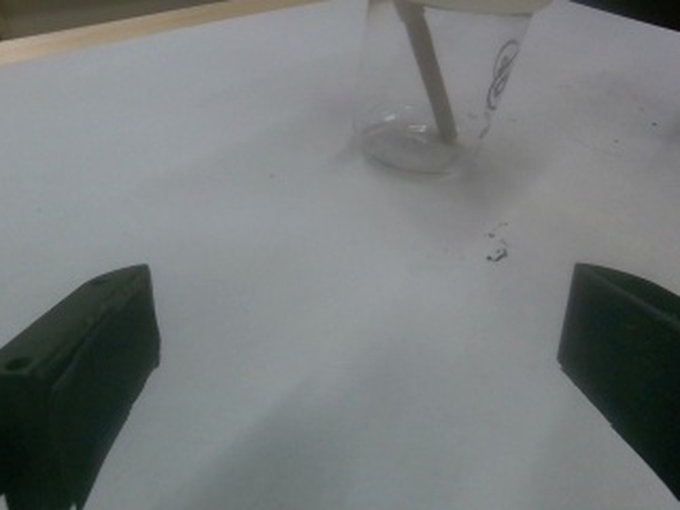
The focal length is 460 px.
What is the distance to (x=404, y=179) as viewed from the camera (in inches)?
9.69

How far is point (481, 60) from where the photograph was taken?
20.1 centimetres

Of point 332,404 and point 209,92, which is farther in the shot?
point 209,92

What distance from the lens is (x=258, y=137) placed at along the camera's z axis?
0.261 m

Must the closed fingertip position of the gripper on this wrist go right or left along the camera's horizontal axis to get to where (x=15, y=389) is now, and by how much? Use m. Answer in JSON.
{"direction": "left", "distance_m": 0.043}

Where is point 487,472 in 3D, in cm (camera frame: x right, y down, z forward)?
(4.4, 6.5, 14.0)

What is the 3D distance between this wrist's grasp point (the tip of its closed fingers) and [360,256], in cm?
8.7

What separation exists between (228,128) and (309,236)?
0.101 meters

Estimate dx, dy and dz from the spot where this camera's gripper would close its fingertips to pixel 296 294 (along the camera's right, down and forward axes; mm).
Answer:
(-20, 8, 68)

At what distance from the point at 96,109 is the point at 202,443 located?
217mm

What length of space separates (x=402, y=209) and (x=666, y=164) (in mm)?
180

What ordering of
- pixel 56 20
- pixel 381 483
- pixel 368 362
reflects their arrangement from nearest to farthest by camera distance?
pixel 381 483 < pixel 368 362 < pixel 56 20

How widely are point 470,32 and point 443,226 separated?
0.083 meters

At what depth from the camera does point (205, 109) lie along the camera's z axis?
277 millimetres

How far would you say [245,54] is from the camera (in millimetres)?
340

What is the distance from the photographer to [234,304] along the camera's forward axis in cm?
17.4

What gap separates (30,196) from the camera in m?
0.204

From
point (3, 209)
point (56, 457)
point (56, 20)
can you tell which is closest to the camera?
point (56, 457)

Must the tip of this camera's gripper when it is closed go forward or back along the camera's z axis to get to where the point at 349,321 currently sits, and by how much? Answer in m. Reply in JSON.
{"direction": "forward", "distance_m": 0.061}

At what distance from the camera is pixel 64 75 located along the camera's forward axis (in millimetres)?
289

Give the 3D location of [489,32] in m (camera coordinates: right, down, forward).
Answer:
(0.061, -0.091, 0.193)

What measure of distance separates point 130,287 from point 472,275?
0.502 feet

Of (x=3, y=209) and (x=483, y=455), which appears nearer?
(x=483, y=455)

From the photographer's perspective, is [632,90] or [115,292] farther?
[632,90]

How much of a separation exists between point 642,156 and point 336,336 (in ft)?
0.799

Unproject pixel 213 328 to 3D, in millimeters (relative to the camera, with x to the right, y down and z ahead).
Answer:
(-46, 27, 165)

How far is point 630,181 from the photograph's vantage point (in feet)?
0.888
